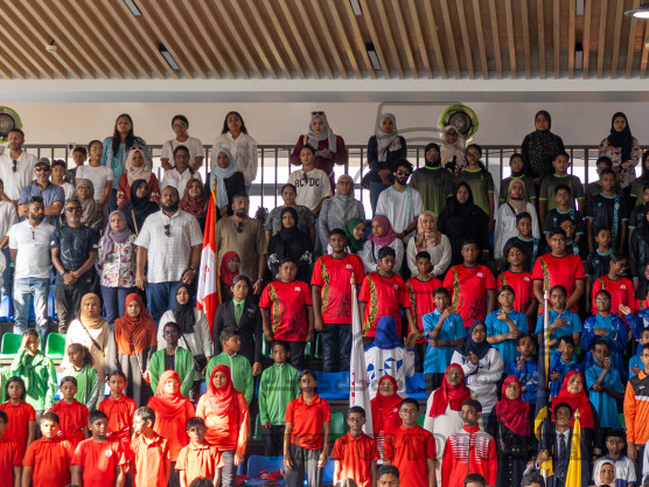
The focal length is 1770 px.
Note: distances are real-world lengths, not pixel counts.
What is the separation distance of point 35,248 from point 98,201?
1.23 m

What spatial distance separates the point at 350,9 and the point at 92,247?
11.5ft

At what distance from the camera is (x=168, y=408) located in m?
15.3

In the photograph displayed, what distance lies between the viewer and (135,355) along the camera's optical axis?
16683 millimetres

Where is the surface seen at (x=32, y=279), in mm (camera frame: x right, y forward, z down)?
(-2885, 17728, 361)

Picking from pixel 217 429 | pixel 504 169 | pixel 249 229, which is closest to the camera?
pixel 217 429

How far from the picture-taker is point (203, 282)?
17.2 meters

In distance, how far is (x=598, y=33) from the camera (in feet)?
59.2

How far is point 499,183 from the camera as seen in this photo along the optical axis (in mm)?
23140

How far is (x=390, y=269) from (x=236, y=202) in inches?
86.4

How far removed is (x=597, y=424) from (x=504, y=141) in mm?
8854

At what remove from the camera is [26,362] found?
1654cm

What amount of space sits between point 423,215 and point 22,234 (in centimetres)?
402

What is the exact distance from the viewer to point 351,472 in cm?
1472

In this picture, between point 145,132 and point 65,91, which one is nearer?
point 65,91

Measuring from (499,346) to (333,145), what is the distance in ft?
16.0

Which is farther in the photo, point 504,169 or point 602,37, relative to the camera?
point 504,169

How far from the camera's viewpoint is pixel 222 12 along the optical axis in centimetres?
1772

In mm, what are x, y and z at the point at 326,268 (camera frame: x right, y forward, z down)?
(19, 16973, 236)

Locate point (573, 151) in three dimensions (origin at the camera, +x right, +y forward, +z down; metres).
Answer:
(3.36, 23.74, -1.25)

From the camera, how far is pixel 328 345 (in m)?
17.0

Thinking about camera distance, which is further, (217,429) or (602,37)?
(602,37)

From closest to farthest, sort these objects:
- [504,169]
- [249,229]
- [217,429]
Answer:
[217,429]
[249,229]
[504,169]
